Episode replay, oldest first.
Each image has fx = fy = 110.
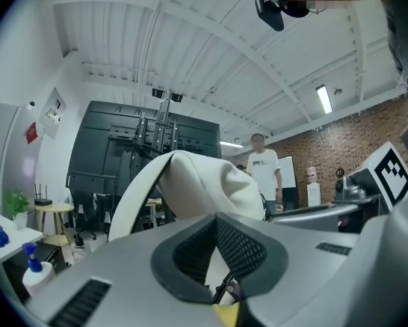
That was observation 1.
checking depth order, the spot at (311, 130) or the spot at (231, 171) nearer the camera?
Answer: The spot at (231, 171).
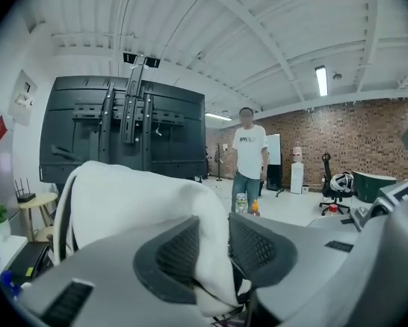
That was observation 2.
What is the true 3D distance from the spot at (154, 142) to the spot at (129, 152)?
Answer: 0.17 metres.
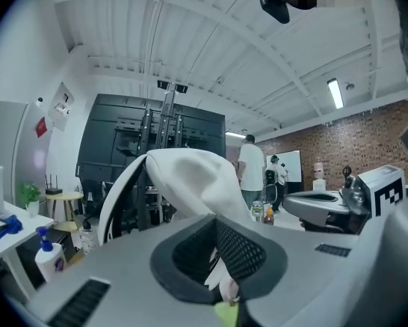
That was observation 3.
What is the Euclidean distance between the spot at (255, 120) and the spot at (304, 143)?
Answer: 1.94 metres.
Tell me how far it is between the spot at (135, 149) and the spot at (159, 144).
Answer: 0.20 metres.
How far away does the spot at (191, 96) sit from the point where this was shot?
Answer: 2.69 metres.
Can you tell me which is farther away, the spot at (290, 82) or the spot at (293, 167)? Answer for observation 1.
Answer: The spot at (293, 167).
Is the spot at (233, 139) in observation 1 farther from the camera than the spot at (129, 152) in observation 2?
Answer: Yes.
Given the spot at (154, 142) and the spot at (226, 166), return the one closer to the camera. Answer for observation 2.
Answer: The spot at (154, 142).
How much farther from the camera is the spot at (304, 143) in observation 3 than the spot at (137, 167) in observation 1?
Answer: 2.34 metres.
